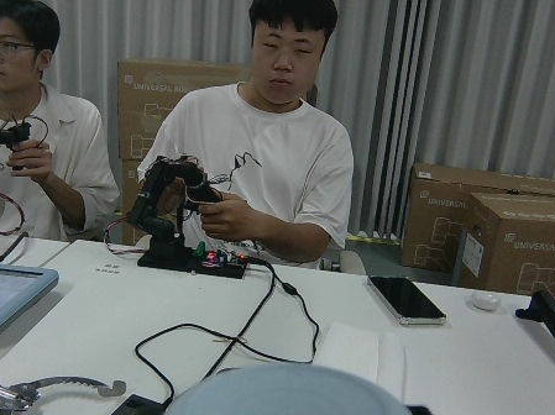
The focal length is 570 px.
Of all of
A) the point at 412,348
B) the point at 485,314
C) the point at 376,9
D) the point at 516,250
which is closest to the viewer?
the point at 412,348

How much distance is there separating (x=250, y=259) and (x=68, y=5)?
265.2cm

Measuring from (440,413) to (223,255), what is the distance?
503 mm

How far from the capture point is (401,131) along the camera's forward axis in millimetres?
3244

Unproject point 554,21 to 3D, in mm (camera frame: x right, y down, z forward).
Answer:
(1402, -944, 3051)

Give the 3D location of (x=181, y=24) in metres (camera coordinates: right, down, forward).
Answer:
(-0.527, -1.001, 3.145)

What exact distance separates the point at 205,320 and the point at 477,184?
2.355 meters

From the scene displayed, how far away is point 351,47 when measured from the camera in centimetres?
315.0

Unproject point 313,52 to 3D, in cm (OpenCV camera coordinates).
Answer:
(8.1, -35.5, 134.1)

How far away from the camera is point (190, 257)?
1082 millimetres

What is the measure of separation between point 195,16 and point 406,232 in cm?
162.4

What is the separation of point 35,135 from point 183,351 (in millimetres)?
897

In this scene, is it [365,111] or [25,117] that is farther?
[365,111]

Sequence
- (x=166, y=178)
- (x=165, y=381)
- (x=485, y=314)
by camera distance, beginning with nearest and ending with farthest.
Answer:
(x=165, y=381), (x=485, y=314), (x=166, y=178)

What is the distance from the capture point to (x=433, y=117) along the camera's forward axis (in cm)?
322.1

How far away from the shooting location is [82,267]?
1023mm

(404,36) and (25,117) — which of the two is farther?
(404,36)

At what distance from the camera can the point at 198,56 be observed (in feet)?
10.461

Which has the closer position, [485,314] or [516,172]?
[485,314]

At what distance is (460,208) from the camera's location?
9.720 ft

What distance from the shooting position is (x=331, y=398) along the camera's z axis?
0.128 meters

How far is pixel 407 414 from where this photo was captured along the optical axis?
4.91 inches

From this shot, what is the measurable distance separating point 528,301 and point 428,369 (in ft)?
1.138
